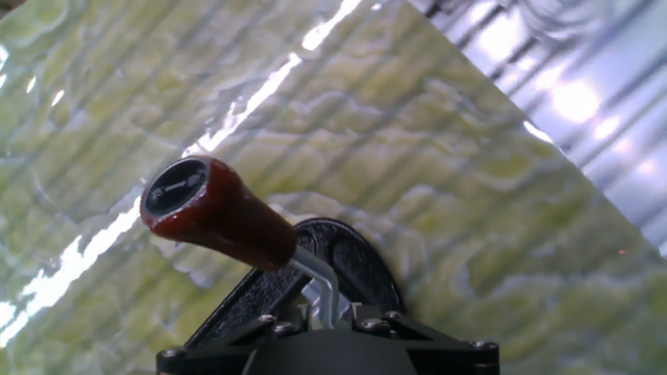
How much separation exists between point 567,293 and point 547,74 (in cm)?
17.5

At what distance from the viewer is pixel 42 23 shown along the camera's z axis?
525 mm

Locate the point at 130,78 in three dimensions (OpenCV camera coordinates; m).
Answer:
(-0.213, -0.108, 0.490)

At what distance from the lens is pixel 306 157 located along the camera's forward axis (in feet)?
1.426

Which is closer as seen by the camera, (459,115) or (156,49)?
(459,115)

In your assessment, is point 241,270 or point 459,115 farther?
point 241,270

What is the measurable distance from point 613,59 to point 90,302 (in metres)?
0.531

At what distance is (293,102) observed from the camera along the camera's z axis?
44.2cm

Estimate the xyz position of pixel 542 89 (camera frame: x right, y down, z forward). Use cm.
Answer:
(16.8, -7.7, 38.5)

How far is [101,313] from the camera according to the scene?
0.480 m

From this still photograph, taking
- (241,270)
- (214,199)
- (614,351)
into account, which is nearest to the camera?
(214,199)

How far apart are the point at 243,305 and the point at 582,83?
1.127 feet

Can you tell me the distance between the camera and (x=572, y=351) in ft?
1.200

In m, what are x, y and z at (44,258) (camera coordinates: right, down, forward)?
(-0.311, 0.081, 0.503)

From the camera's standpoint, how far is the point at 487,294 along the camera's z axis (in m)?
0.385

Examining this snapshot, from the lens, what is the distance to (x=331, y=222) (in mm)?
418

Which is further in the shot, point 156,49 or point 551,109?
point 156,49

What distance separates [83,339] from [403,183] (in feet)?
1.187

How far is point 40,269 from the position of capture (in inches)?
19.83

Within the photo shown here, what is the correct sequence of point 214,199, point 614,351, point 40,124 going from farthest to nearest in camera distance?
point 40,124
point 614,351
point 214,199

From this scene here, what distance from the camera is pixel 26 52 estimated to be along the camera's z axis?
52.8 cm

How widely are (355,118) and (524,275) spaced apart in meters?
0.194

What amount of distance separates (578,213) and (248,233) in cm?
27.6
